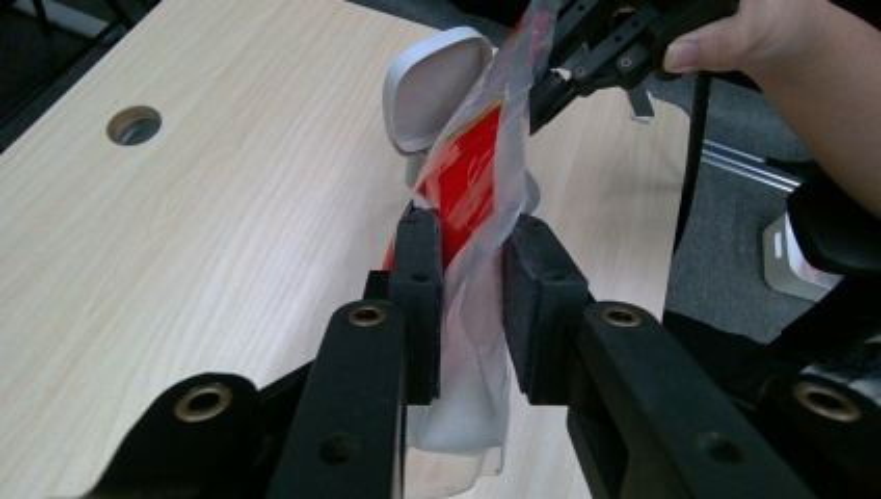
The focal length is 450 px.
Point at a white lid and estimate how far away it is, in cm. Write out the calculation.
Pixel: (435, 69)
Endpoints: (389, 138), (464, 28)
Span in pixels = sqrt((464 - 389)**2 + (138 - 28)**2) = 133 px
True span ~ 7.6 cm
Distance from the camera = focal length * true span / span in pixels = 450 * 7.6 / 133 = 25.7 cm
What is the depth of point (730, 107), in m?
1.361
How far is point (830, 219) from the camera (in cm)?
37.0
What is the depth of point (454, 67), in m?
0.275
